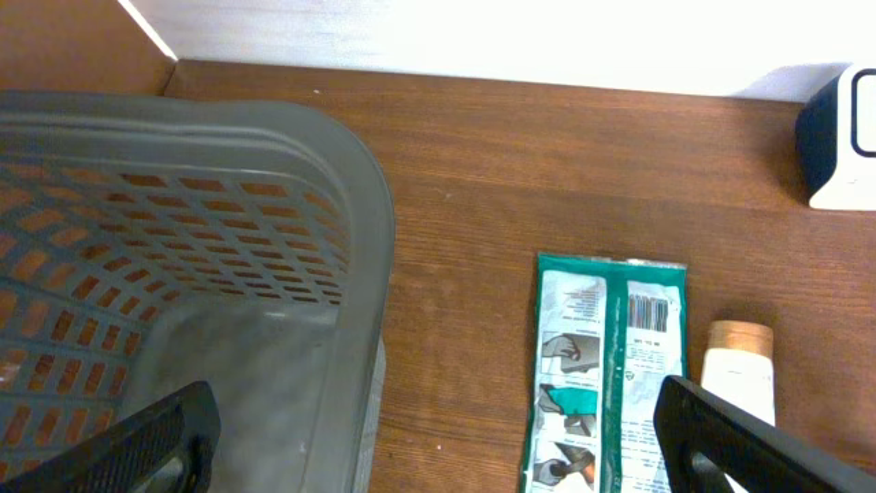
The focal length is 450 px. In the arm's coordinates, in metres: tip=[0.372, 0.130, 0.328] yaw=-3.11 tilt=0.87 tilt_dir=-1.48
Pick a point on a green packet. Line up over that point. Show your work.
Green packet: at (609, 303)
Spot straight below the gripper: (462, 432)
Error right in the image: about 0.142 m
Error up in the image: about 0.115 m
Image right, in the arm's axes = (cos(yaw), sin(yaw)) = (cos(-3.11), sin(-3.11)) = (-1.000, -0.032)
Image up, in the arm's axes = (-sin(yaw), cos(yaw)) = (0.032, -1.000)
Move = error right * image right + error up * image up = 0.142 * (-1.000, -0.032) + 0.115 * (0.032, -1.000) = (-0.138, -0.120) m
Target = tip + move = (0.372, 0.130) + (-0.138, -0.120) = (0.234, 0.010) m
Length of the move = sqrt((-0.138)^2 + (-0.120)^2) = 0.183 m
Lined up already (within 0.02 m)? 0.183 >= 0.02, so no
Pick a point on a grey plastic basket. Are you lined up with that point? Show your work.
Grey plastic basket: at (196, 212)
Spot straight below the gripper: (462, 432)
Error right in the image: about -0.155 m
Error up in the image: about 0.118 m
Image right, in the arm's axes = (cos(yaw), sin(yaw)) = (cos(-3.11), sin(-3.11)) = (-1.000, -0.032)
Image up, in the arm's axes = (-sin(yaw), cos(yaw)) = (0.032, -1.000)
Move = error right * image right + error up * image up = -0.155 * (-1.000, -0.032) + 0.118 * (0.032, -1.000) = (0.159, -0.113) m
Target = tip + move = (0.372, 0.130) + (0.159, -0.113) = (0.531, 0.017) m
Length of the move = sqrt(0.159^2 + (-0.113)^2) = 0.195 m
Lined up (within 0.02 m)? 0.195 >= 0.02, so no
